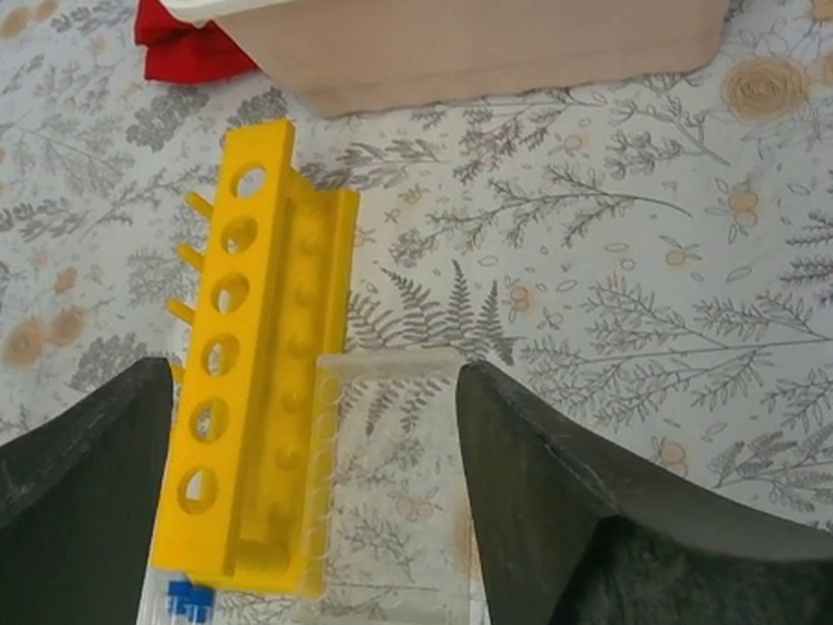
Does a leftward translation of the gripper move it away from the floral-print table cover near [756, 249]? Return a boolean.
True
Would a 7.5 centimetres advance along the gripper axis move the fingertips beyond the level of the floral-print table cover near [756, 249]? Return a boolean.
False
